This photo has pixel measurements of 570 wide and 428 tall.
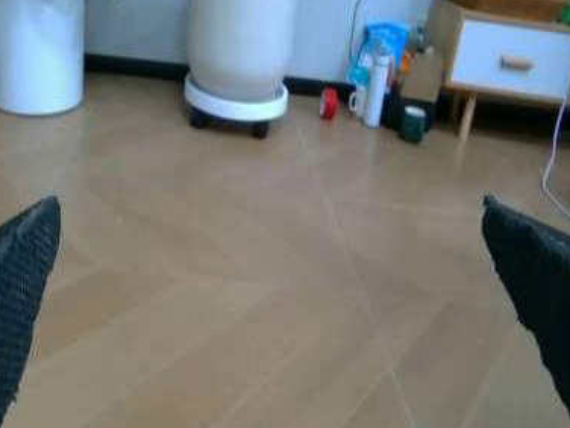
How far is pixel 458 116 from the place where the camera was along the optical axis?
7.679ft

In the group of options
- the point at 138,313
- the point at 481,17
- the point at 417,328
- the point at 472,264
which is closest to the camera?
the point at 138,313

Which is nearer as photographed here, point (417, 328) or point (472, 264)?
point (417, 328)

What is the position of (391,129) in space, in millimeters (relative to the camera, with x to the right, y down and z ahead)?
(438, -264, 2119)

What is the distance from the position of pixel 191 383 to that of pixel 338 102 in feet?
5.21

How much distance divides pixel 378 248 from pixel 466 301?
9.26 inches

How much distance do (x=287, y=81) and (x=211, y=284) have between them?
131.7 centimetres

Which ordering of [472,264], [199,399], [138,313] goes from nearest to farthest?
[199,399] < [138,313] < [472,264]

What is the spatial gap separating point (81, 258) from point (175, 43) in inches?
49.52

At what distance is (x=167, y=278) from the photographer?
1.09 metres

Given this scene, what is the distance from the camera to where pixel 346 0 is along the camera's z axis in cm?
220.3

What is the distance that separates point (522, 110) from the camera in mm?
2462

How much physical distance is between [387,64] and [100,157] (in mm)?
1172

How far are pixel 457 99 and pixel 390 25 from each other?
420 mm

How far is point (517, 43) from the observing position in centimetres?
200.1

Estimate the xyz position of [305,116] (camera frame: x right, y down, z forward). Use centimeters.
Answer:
(8.0, -30.7, 208.0)

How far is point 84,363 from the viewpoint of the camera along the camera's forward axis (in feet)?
2.81

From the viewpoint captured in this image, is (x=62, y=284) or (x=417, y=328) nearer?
(x=62, y=284)

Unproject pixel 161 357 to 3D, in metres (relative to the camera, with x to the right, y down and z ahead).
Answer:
(-0.234, 0.204, 0.908)

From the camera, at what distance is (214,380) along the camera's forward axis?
0.89m

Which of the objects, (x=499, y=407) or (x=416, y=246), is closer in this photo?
(x=499, y=407)

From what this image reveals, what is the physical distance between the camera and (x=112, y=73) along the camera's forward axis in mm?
2148

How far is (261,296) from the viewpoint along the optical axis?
1.11 m
